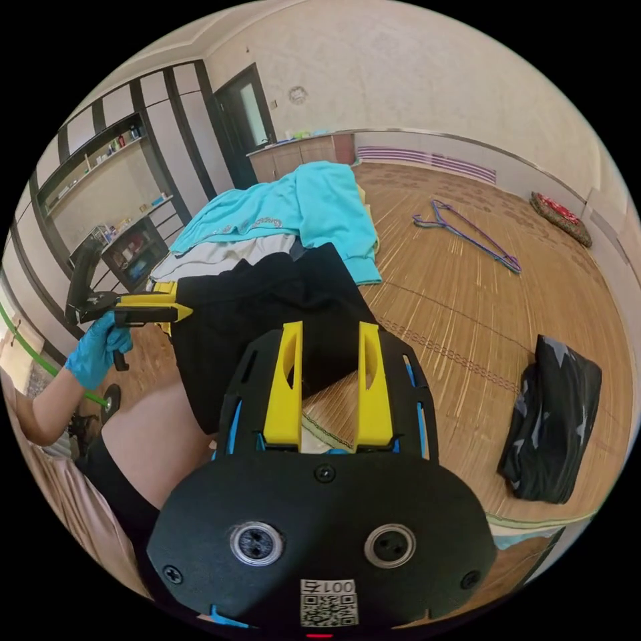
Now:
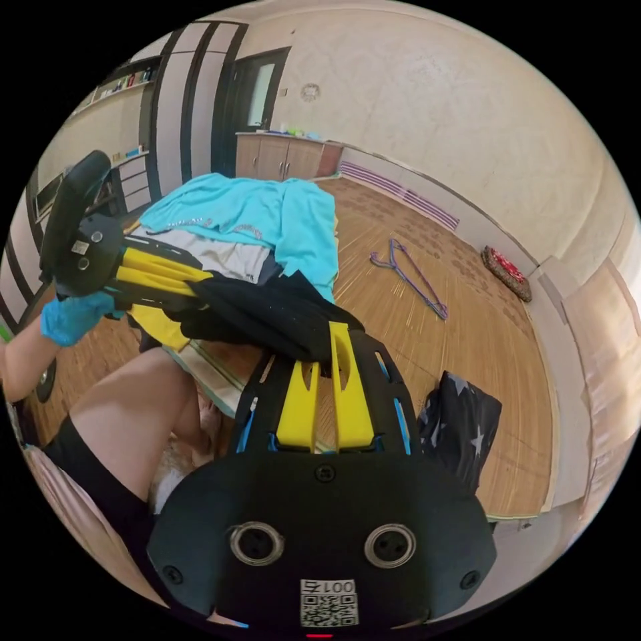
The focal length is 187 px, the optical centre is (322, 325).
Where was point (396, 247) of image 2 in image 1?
[441, 207]
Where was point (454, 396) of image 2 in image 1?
[555, 368]
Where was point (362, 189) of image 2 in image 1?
[387, 167]
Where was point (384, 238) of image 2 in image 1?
[424, 201]
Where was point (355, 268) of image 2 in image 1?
[398, 235]
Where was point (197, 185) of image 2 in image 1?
[216, 204]
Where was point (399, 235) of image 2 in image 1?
[440, 196]
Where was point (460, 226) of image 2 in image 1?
[498, 177]
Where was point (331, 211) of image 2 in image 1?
[351, 180]
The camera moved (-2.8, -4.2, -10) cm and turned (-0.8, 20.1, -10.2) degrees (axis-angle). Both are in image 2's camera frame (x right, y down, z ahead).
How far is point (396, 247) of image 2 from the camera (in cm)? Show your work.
In image 1: (441, 207)
Lens distortion: too large to triangulate
Depth by eye ≈ 85.0 cm
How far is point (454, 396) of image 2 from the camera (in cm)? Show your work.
In image 1: (555, 368)
Lens distortion: too large to triangulate
Depth by eye ≈ 35.7 cm
